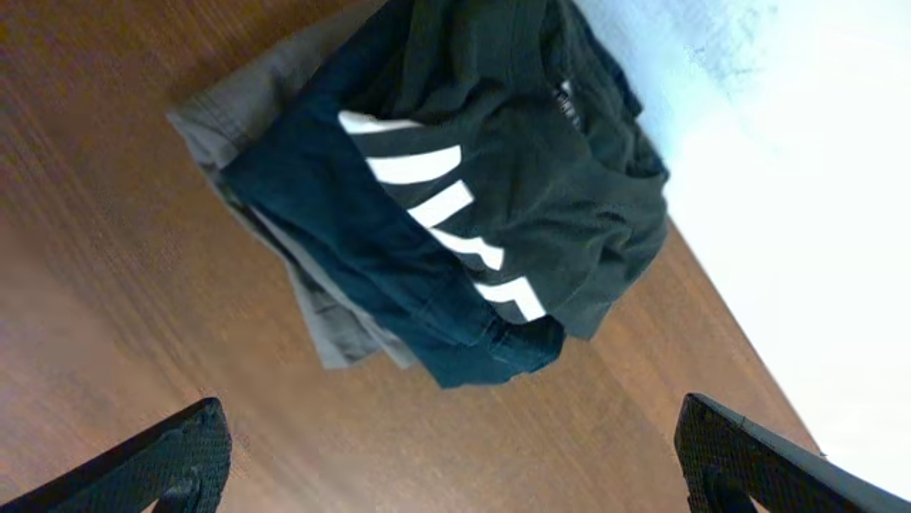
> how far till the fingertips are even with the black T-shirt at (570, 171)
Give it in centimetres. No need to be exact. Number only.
20
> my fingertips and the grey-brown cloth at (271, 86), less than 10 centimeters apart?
No.
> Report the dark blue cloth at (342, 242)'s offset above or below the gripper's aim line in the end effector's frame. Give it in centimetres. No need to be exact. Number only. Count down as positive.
5
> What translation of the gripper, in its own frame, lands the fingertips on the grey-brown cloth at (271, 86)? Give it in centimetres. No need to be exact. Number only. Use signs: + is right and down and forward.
[-12, -4, 26]
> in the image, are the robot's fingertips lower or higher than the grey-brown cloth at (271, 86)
Lower.
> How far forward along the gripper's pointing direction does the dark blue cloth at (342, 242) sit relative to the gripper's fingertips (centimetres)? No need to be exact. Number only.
19
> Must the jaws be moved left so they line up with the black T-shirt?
No.
